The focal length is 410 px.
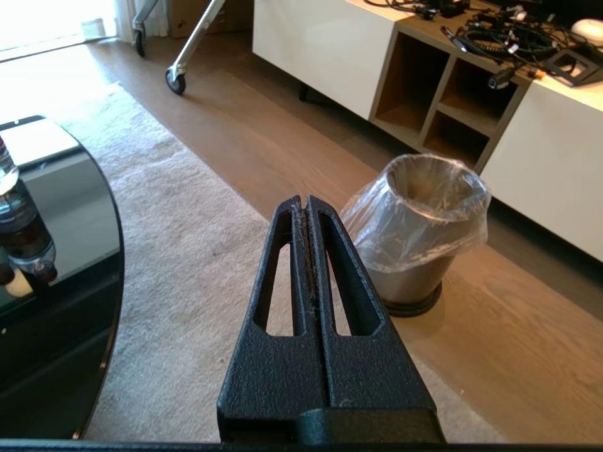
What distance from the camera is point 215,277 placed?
972 millimetres

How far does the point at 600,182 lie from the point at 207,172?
0.973 metres

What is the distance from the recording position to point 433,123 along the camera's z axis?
1184mm

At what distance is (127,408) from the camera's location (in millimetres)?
739

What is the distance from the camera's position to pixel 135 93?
4.975 ft

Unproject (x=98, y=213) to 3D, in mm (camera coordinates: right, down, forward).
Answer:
(-244, -15, 473)

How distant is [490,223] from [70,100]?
1457 mm

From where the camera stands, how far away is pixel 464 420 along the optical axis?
31.92 inches

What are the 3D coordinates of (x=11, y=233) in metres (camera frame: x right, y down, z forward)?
(-0.328, 0.009, 0.437)

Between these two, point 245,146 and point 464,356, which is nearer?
point 464,356

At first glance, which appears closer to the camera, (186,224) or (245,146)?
(186,224)

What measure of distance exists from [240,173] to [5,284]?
2.958ft

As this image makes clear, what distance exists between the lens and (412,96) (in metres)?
1.374

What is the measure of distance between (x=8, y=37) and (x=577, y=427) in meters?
2.336

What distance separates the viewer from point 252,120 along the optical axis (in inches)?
57.81

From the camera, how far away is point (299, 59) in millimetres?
1465

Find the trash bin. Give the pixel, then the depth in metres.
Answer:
[419, 232], 0.758 metres
